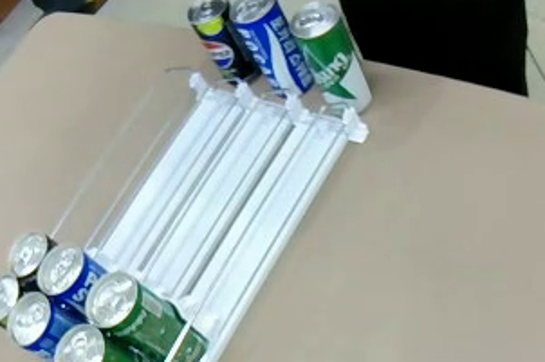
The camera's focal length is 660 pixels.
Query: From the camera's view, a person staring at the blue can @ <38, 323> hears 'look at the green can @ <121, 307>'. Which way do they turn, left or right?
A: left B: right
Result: B
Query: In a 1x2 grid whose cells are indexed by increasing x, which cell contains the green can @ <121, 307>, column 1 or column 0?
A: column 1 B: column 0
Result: B
